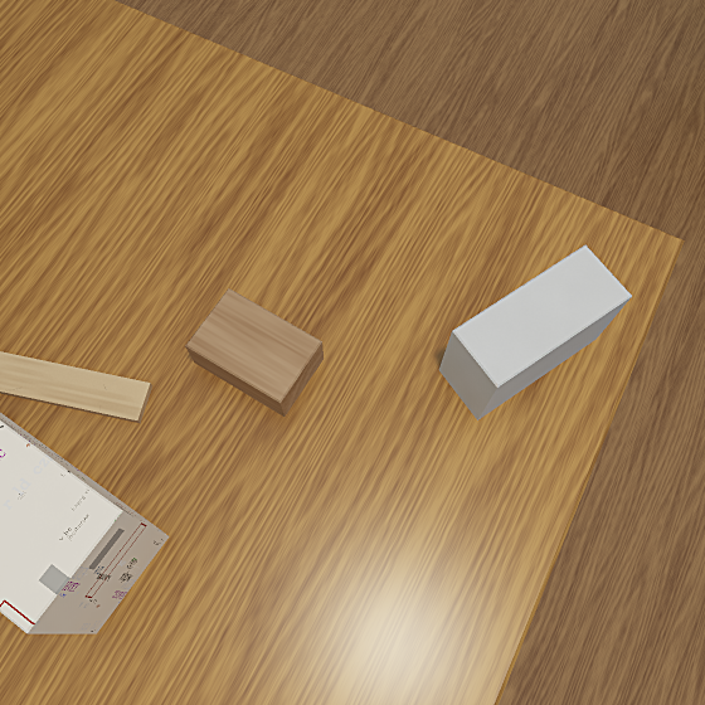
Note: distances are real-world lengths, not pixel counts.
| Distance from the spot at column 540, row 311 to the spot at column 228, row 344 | 147 mm |
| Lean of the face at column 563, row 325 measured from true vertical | 90° |
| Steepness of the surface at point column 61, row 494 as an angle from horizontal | 0° |
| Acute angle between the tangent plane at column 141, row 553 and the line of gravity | 0° |
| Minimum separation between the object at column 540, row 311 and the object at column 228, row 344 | 59 mm |
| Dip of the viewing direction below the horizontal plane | 69° |
